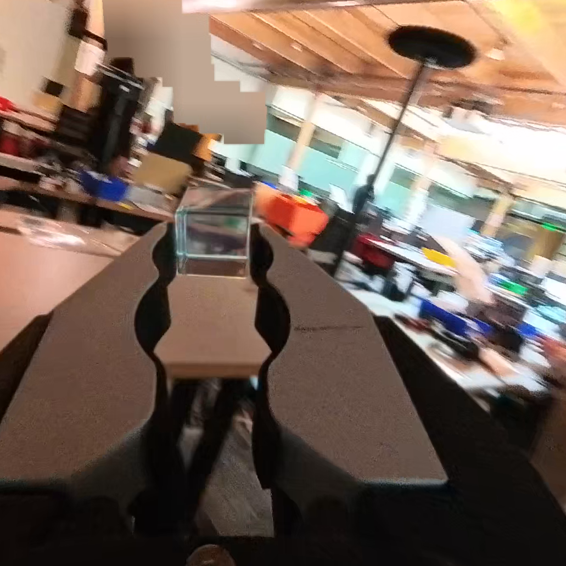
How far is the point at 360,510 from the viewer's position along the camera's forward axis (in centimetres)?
6.7

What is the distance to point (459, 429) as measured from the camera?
0.077 m

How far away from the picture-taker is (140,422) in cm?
7.0

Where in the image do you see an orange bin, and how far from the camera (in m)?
(294, 211), 3.481 m

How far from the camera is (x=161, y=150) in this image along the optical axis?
8.289ft

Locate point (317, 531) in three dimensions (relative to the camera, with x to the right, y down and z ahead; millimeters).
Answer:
(3, 31, 59)

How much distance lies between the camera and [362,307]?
101mm

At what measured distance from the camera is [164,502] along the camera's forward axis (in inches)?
46.31

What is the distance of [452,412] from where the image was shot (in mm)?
80

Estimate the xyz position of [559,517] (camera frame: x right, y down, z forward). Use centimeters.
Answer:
(3.5, 3.1, 6.7)

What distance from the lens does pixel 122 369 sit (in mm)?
79

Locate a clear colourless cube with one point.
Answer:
(214, 231)
